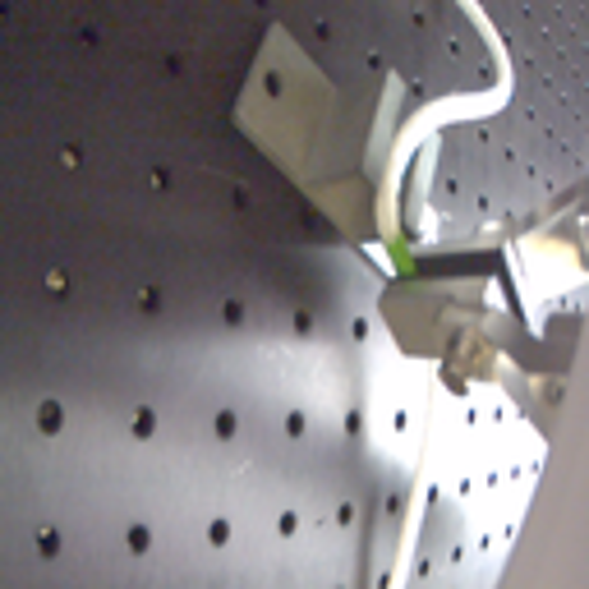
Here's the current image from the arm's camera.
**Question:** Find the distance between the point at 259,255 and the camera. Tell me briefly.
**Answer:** Estimated at 14.1 cm.

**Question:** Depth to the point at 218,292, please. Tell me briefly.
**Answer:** Somewhere near 13.3 cm.

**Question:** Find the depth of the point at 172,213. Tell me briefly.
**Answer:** Estimated at 12.5 cm.

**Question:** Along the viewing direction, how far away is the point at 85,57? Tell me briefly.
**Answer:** Around 10.9 cm.

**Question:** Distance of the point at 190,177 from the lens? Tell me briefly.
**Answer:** Approximately 12.8 cm.

